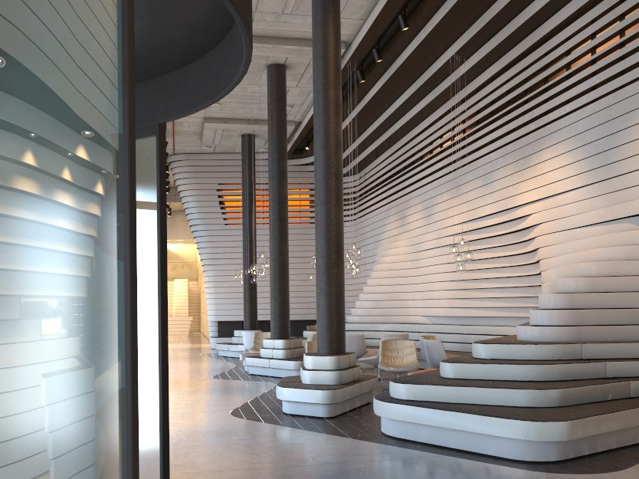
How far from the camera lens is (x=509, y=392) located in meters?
6.17

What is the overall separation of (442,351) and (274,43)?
6.19 meters

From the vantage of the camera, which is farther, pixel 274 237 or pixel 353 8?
pixel 274 237

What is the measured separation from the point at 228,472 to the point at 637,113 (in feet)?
20.5

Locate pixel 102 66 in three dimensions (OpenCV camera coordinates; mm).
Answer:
(-584, -464, 1858)

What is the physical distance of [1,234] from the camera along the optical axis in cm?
161

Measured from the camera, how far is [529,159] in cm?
1052

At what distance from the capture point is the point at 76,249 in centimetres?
174

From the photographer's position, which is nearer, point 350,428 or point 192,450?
point 192,450

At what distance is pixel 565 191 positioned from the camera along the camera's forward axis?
9622 millimetres

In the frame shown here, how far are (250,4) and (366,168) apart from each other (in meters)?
17.4

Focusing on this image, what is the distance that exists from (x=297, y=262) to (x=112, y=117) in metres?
19.4

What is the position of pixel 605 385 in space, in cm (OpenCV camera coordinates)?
(276, 141, 643)

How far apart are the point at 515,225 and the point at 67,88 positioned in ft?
33.3

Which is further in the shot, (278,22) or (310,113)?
(310,113)

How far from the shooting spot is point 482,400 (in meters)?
6.28

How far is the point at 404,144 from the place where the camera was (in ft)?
54.7

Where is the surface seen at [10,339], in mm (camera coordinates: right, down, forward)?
(-739, 240, 1596)

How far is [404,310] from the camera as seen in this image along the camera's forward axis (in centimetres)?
1554

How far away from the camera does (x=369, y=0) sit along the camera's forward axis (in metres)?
11.0

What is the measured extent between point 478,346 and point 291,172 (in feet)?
48.9

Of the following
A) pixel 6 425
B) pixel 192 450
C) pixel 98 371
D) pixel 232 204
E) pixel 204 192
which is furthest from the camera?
pixel 232 204

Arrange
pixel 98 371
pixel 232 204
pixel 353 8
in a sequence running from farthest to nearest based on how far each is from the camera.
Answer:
pixel 232 204, pixel 353 8, pixel 98 371
